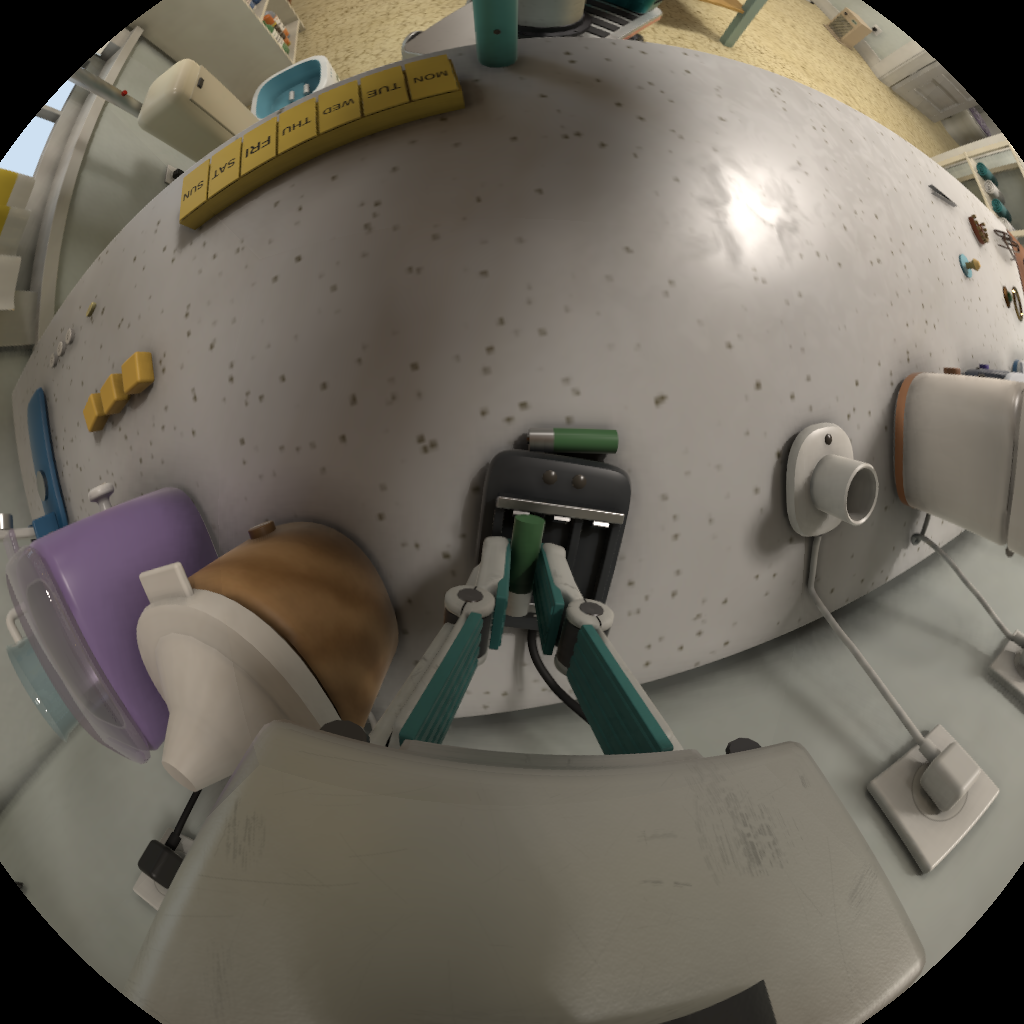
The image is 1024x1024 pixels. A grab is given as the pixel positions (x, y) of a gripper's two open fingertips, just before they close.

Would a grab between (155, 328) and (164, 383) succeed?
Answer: No

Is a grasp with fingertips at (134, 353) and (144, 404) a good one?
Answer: Yes

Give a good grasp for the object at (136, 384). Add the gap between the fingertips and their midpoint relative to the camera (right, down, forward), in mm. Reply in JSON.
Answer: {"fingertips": [[139, 345], [147, 403]], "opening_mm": 54, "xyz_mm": [-304, -114, 184]}

